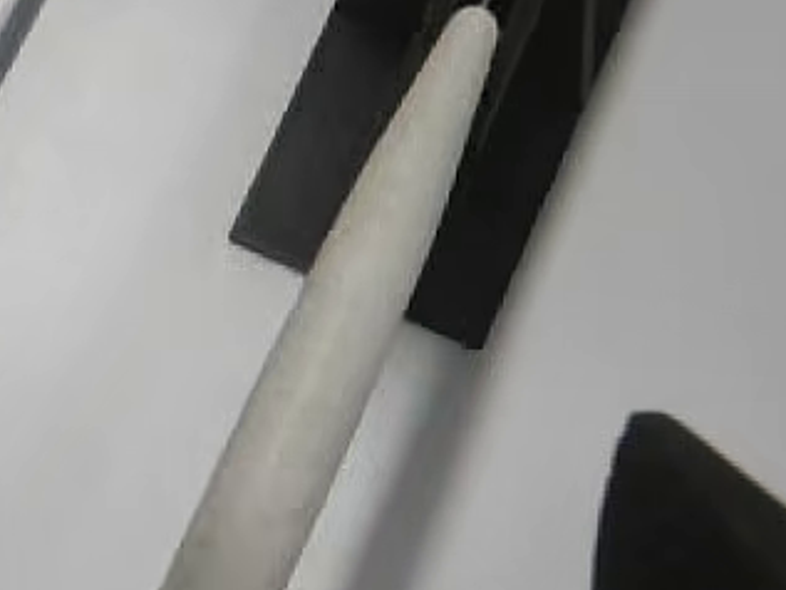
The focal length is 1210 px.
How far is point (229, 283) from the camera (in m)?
0.35
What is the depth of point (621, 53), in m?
0.36
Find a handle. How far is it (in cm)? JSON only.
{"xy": [283, 457], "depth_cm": 19.6}
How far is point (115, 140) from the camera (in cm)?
35.3
